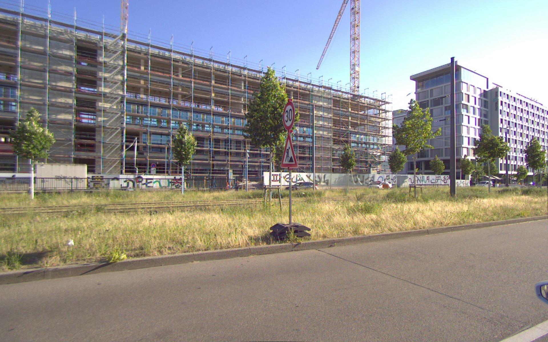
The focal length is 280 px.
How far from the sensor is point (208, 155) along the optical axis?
1834 inches

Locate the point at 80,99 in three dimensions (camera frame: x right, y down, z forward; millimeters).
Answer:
(-27670, -9946, 39654)

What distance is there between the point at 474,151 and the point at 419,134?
9087 millimetres

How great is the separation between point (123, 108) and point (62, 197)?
23.3 meters

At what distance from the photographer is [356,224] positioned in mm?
7057

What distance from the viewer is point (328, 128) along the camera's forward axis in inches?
2405

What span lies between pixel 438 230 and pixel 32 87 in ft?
149

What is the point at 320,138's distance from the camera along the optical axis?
59810 mm

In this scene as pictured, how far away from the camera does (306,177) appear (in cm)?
4874

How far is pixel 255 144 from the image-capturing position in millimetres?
11280

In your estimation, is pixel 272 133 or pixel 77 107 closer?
pixel 272 133

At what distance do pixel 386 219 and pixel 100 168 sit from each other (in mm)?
40911

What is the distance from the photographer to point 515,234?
733cm

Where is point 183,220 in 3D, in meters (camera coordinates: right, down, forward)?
(-2.76, 1.35, 8.40)

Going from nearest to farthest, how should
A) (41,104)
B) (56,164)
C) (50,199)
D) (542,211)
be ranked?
(542,211) → (50,199) → (56,164) → (41,104)

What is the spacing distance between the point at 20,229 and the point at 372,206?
389 inches

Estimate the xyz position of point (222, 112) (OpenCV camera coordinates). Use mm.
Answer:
(-9011, -9801, 47097)

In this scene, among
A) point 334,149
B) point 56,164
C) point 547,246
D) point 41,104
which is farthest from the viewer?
point 334,149

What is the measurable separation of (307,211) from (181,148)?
1684 centimetres

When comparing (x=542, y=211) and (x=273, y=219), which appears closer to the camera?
(x=273, y=219)

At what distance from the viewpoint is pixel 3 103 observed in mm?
33142

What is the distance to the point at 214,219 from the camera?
323 inches
